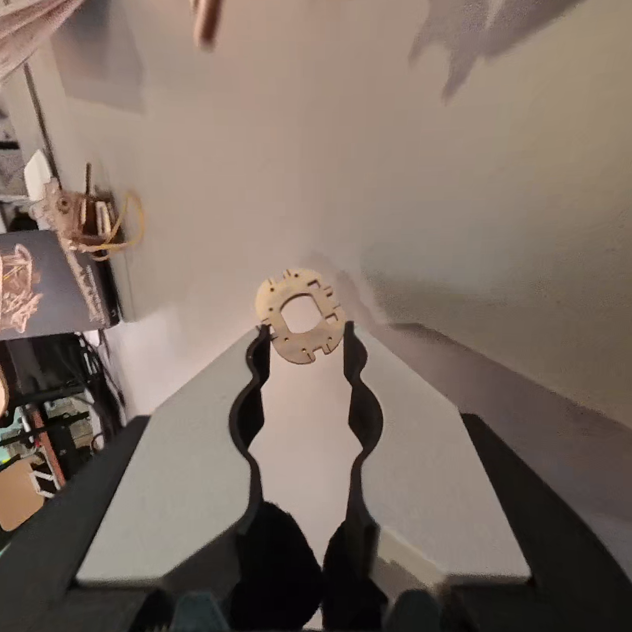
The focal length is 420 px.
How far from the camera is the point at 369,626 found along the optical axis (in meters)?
0.137

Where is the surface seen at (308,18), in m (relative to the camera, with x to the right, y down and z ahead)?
(-0.003, -0.094, 0.153)

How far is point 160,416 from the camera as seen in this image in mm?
92

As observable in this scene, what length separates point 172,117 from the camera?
24.1 centimetres

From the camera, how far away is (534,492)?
73 mm

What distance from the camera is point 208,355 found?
0.279 metres

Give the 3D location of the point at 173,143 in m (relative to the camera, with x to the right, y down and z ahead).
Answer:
(-0.079, -0.091, 0.246)

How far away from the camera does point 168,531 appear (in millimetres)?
65

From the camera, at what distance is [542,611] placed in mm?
54

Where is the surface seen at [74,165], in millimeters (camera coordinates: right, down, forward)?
(-224, -133, 410)

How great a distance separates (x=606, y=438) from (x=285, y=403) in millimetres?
148

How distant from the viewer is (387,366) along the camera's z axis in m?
0.111

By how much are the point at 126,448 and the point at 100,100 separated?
0.310m

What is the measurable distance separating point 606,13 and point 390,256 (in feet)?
0.239

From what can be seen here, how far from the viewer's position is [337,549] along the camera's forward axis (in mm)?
192
